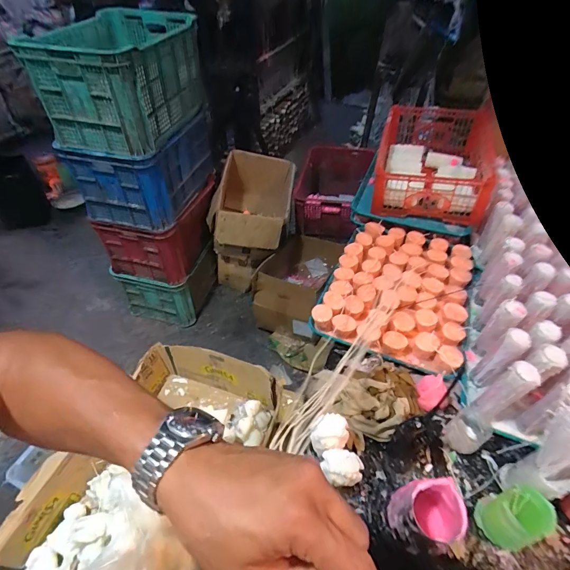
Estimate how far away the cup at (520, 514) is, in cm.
57.2
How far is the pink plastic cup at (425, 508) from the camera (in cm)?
56.9
